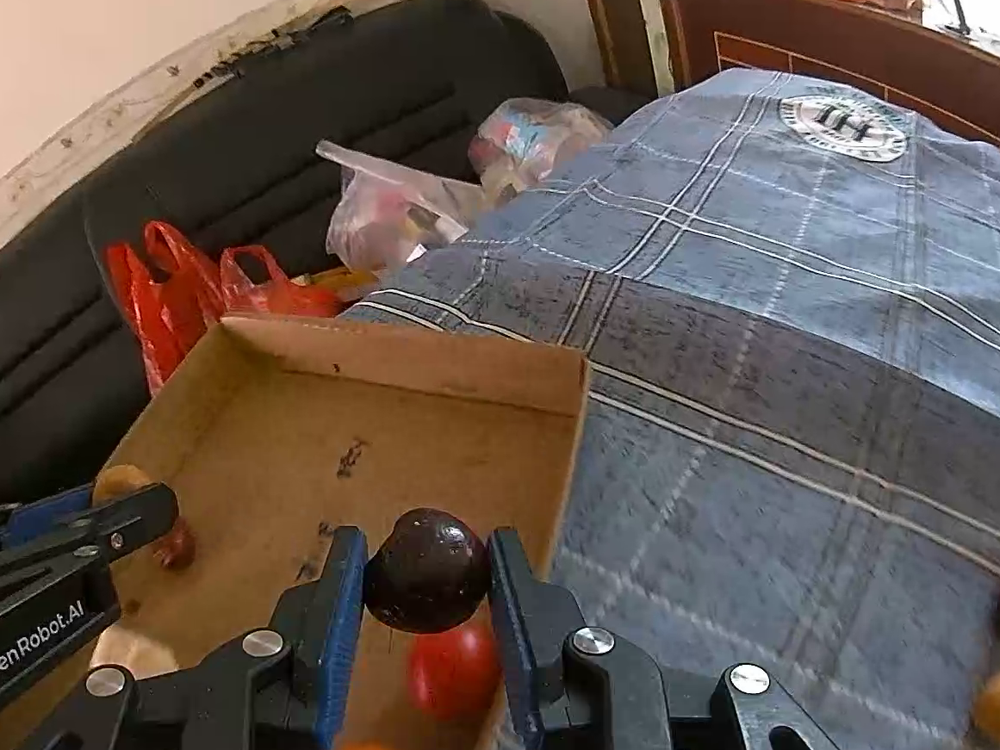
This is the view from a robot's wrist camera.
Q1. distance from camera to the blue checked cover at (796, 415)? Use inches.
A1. The depth is 7.3in.

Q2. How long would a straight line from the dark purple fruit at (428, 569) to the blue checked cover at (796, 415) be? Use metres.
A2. Looks like 0.179m.

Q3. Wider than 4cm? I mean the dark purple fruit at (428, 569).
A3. No.

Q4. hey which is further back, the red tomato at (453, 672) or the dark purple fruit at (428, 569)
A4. The red tomato is more distant.

